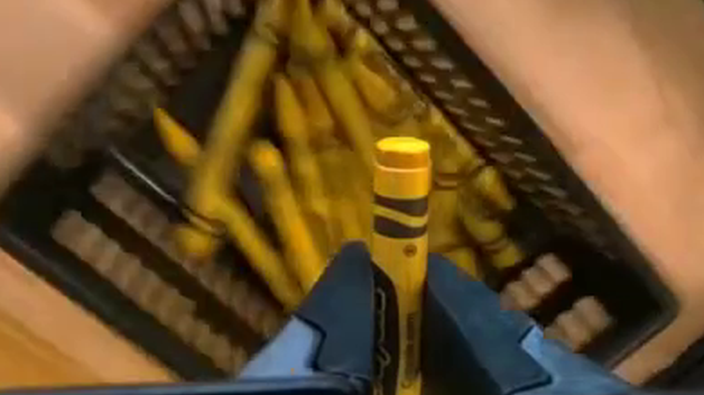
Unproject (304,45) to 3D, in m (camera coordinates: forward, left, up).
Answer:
(0.166, 0.014, 0.043)

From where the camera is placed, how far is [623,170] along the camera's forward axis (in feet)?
0.682

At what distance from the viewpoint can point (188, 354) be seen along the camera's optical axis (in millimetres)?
160

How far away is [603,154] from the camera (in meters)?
0.205

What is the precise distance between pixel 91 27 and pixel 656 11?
0.179 metres

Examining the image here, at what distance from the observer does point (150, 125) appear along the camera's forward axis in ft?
0.586

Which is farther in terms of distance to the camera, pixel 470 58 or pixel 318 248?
pixel 318 248

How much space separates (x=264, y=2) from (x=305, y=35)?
1.5 centimetres

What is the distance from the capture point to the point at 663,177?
0.210m

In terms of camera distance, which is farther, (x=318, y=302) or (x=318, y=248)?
(x=318, y=248)

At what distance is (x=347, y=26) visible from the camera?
168mm

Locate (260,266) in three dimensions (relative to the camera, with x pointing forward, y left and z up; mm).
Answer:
(193, 30, -22)

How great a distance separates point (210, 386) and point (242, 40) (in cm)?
14.7

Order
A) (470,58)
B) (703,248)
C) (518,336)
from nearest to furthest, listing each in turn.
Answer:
(518,336) < (470,58) < (703,248)

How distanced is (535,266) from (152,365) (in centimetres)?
14.4

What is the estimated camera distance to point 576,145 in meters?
0.203

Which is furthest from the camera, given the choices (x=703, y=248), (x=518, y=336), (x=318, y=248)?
(x=703, y=248)

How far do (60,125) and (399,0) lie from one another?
0.084 m

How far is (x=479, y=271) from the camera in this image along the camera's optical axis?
0.681ft

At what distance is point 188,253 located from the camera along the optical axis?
180 millimetres

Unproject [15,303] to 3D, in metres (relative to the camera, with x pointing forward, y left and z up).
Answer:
(0.204, 0.117, -0.037)

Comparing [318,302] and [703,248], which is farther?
[703,248]

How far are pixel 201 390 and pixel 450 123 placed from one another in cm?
15.6
